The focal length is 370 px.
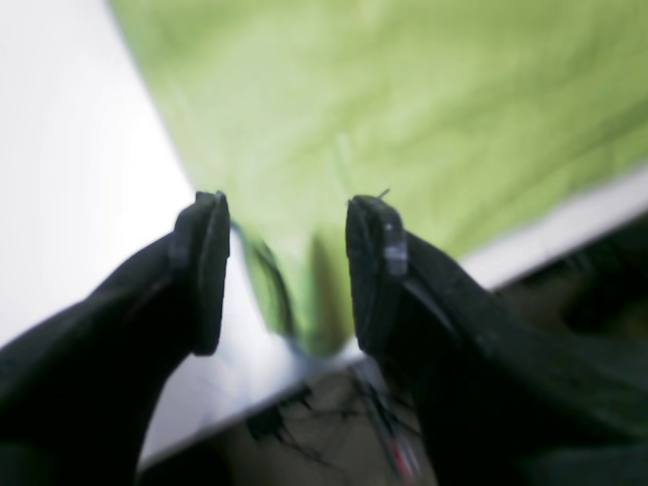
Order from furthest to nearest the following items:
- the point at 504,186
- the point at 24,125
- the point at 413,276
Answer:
1. the point at 504,186
2. the point at 24,125
3. the point at 413,276

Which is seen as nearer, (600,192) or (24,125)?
(24,125)

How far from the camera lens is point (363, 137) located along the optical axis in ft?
0.732

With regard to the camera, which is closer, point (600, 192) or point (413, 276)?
point (413, 276)

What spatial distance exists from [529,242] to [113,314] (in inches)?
10.02

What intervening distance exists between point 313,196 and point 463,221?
0.097 meters

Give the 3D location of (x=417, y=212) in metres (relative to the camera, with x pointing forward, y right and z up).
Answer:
(0.230, 0.056, 0.019)

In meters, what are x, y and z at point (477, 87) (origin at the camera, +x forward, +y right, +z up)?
(0.246, 0.098, 0.100)

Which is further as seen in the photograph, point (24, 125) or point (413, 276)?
point (24, 125)

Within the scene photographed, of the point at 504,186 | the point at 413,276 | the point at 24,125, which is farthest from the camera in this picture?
the point at 504,186

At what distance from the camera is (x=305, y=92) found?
214mm

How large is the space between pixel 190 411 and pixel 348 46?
225 millimetres

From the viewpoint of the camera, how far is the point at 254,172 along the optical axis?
0.204 m

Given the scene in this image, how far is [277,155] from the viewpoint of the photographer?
0.208 m

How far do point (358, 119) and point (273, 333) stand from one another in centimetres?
13.5

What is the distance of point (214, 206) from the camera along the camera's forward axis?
0.094m

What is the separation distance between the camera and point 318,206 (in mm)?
211

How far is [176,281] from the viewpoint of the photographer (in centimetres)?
7.7

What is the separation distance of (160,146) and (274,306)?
10.9 cm

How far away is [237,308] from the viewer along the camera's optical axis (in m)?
0.196

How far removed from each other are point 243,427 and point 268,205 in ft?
0.396

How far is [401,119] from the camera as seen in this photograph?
0.761 ft

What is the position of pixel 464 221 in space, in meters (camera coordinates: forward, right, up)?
(0.238, 0.087, 0.013)
